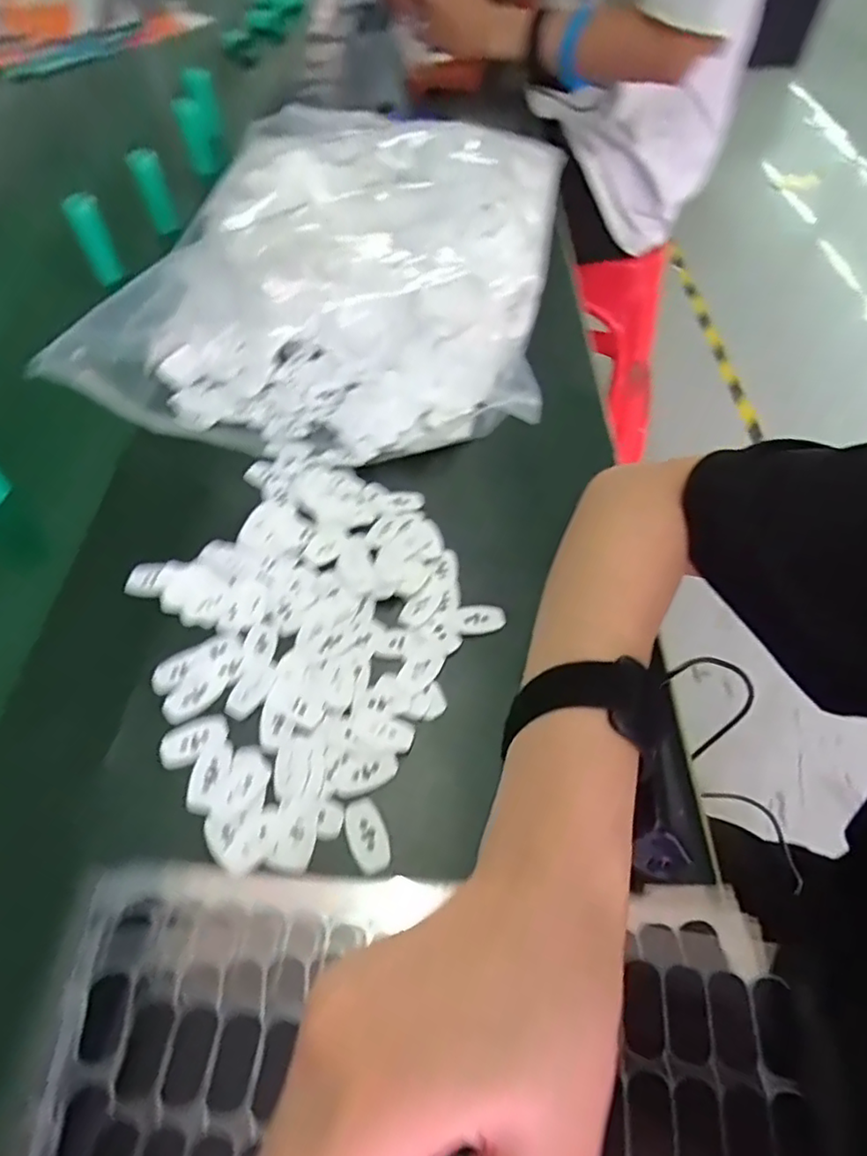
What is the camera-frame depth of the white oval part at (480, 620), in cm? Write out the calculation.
Opposite edges: (454, 621), (505, 618)
Real span across the line of sight ≈ 2.9 cm
Span in pixels = √((505 - 454)² + (621 - 618)²) = 51 px
Focal length ≈ 630 px
Depth = focal length · real span / span in pixels = 630 · 2.9 / 51 = 35.8 cm
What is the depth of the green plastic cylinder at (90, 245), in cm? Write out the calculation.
Opposite edges: (73, 193), (117, 285)
Real span across the line of sight ≈ 9.3 cm
Span in pixels = √((117 - 73)² + (285 - 193)²) = 102 px
Depth = focal length · real span / span in pixels = 630 · 9.3 / 102 = 57.4 cm
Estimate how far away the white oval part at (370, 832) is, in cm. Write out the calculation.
Opposite edges: (355, 801), (379, 873)
Real span across the line of sight ≈ 3.5 cm
Span in pixels = √((379 - 355)² + (873 - 801)²) = 76 px
Depth = focal length · real span / span in pixels = 630 · 3.5 / 76 = 29.0 cm
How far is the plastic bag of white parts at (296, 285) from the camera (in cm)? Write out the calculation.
Opposite edges: (27, 373), (532, 373)
Real span across the line of sight ≈ 41.4 cm
Span in pixels = 532 - 27 = 505 px
Depth = focal length · real span / span in pixels = 630 · 41.4 / 505 = 51.6 cm
